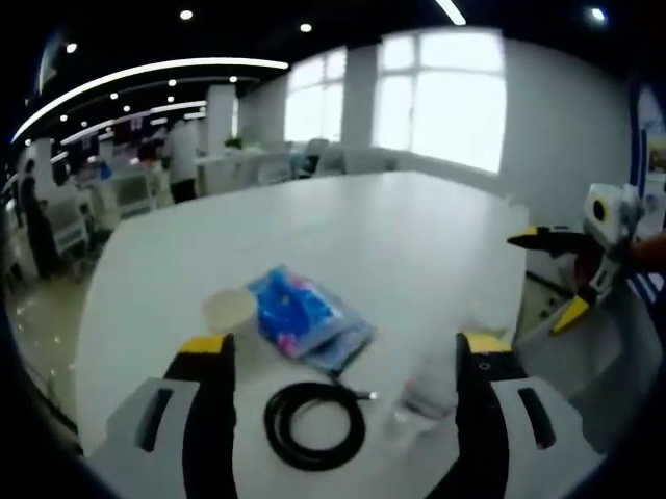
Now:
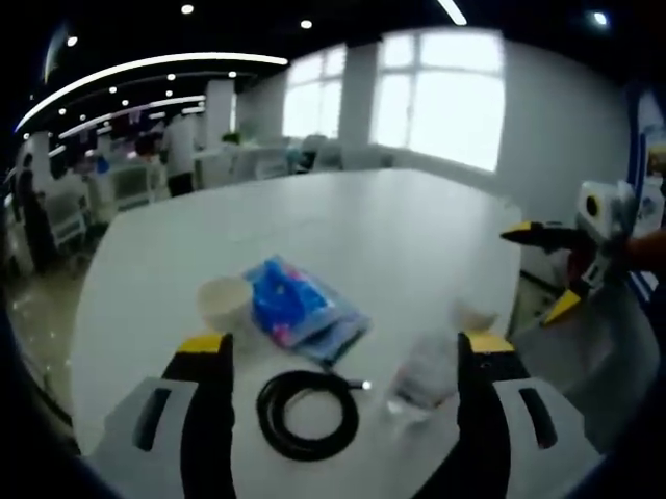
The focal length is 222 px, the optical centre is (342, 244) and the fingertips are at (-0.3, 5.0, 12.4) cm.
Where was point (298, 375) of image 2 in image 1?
[305, 387]
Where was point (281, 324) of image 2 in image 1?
[287, 334]
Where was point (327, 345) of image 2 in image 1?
[333, 355]
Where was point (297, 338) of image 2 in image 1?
[303, 349]
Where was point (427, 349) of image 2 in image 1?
[434, 359]
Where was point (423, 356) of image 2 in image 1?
[430, 366]
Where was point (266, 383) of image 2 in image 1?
[274, 394]
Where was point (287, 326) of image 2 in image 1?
[293, 336]
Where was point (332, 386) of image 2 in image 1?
[339, 397]
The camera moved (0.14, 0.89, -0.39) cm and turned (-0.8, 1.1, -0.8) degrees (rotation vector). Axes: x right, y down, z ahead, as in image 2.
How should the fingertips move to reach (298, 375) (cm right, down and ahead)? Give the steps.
In image 1: (305, 387)
Lens distortion: too large to triangulate
Depth ≈ 21.6 cm
Right of the camera ≈ -5.0 cm
Down from the camera ≈ 14.9 cm
Offset = (right, down, depth) − fingertips = (-5.0, 14.9, 21.6) − (-0.3, 5.0, 12.4) = (-4.7, 9.9, 9.2) cm
Between the fingers? no
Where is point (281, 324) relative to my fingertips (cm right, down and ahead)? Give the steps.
In image 1: (287, 334)
Lens distortion: small
Without the rotation = (287, 334) rotated by (0.8, -1.1, 0.8) degrees = (282, 330)
Disparity in y = 330 − 324 = 6 px, too small to triangulate
Depth ≈ 27.0 cm
Right of the camera ≈ -8.0 cm
Down from the camera ≈ 10.5 cm
Offset = (right, down, depth) − fingertips = (-8.0, 10.5, 27.0) − (-0.3, 5.0, 12.4) = (-7.7, 5.5, 14.6) cm
Between the fingers? no
